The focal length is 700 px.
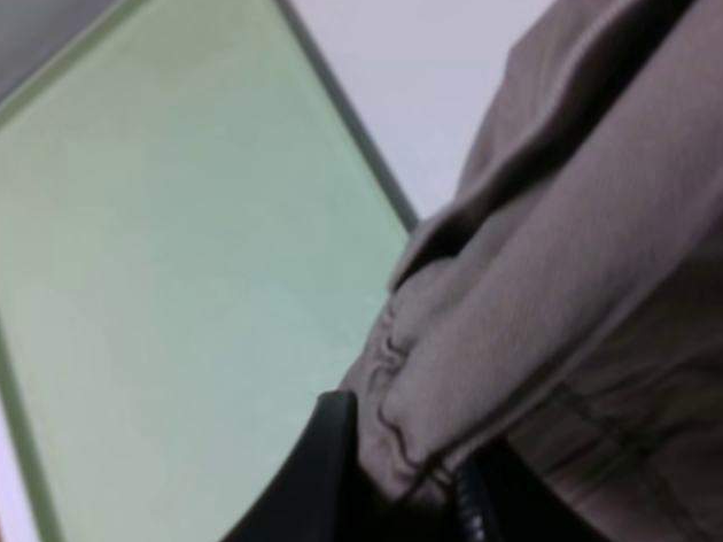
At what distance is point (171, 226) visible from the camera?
1.361ft

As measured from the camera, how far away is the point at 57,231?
1.495ft

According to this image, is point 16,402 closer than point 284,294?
No

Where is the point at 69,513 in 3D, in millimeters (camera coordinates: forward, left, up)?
(405, 167, -139)

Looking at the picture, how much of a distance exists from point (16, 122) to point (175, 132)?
0.145 m

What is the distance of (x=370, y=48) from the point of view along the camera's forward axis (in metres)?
0.382

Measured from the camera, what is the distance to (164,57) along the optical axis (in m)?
0.443

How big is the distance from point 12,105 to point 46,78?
3.4cm

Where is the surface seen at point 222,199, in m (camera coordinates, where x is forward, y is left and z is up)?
(0.402, 0.080, 0.041)

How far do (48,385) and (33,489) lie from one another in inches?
2.41

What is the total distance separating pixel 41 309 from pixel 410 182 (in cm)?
25.7

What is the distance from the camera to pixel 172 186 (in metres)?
0.420

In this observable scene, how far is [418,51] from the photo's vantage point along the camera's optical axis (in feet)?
1.213

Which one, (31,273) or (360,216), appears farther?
(31,273)

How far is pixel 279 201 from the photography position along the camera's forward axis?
384 mm

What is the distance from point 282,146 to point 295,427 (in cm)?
15.4

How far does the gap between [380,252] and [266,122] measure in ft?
0.358

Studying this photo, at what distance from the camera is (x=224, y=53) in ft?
1.387

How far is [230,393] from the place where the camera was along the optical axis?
14.76 inches

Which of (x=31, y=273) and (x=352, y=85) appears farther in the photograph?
(x=31, y=273)

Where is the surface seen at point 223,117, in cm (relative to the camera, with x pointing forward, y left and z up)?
(41.3, 8.2, 9.1)
